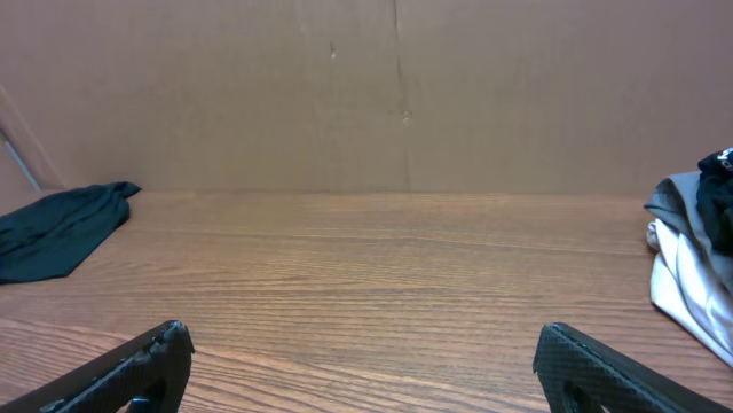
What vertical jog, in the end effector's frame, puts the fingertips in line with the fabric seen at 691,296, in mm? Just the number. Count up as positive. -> -133
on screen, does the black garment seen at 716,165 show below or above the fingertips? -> Above.
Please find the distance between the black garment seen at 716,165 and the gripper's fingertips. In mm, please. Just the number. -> 417
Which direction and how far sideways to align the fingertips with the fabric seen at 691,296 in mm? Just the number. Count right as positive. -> 282
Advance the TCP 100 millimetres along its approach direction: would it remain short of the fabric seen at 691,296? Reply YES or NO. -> YES.
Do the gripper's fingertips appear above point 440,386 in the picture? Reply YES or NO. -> YES.
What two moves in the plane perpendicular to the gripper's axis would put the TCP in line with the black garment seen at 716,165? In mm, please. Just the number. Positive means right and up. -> [326, -38]
